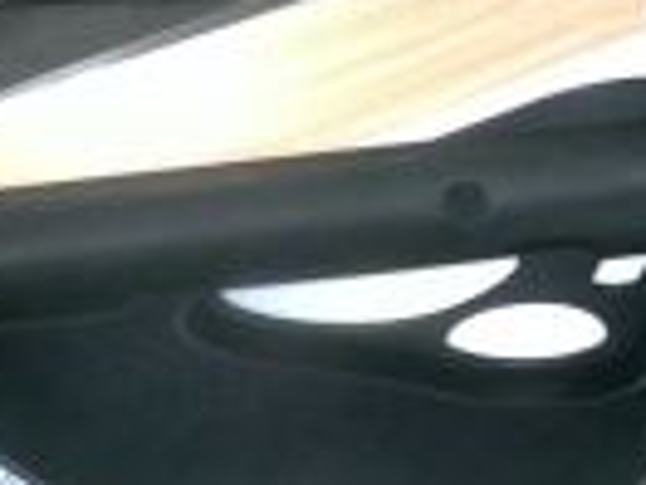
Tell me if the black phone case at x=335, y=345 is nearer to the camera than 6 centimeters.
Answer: no
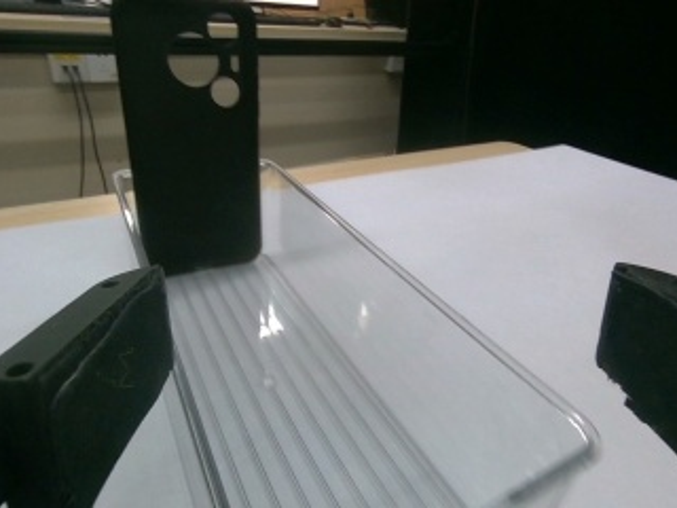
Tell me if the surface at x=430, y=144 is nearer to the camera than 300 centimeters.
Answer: yes
